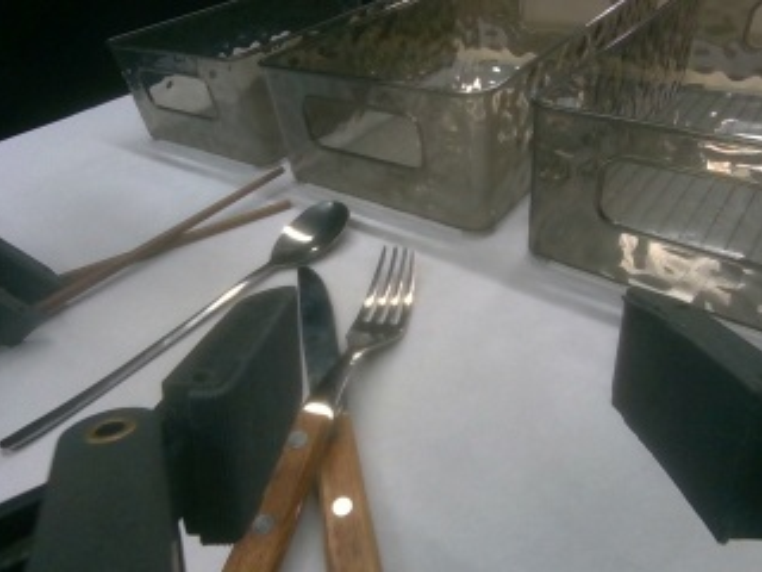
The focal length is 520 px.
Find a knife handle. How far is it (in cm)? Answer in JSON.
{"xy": [351, 539], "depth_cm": 14.5}
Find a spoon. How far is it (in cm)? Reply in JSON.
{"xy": [313, 232], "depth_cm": 27.7}
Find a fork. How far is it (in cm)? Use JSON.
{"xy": [379, 327], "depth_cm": 22.7}
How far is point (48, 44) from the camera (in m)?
0.540
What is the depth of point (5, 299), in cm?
23.1
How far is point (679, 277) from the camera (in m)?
0.211
